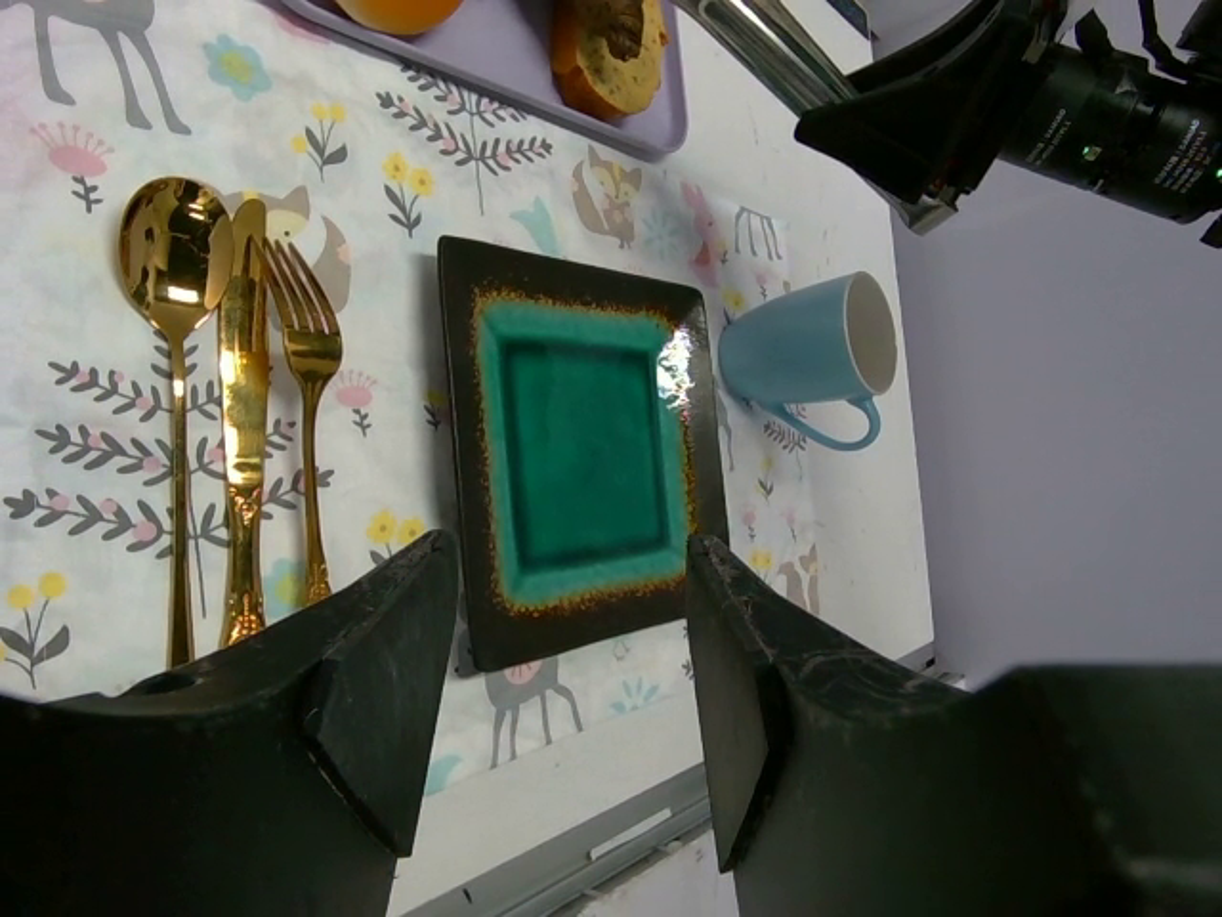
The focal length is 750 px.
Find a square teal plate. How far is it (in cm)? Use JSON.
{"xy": [587, 457], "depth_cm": 42.5}
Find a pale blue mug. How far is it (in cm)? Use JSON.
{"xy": [821, 342], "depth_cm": 48.2}
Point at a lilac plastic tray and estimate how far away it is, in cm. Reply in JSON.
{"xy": [493, 46], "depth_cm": 41.1}
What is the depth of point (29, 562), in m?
0.24
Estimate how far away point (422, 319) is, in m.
0.36
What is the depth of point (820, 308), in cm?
48.4
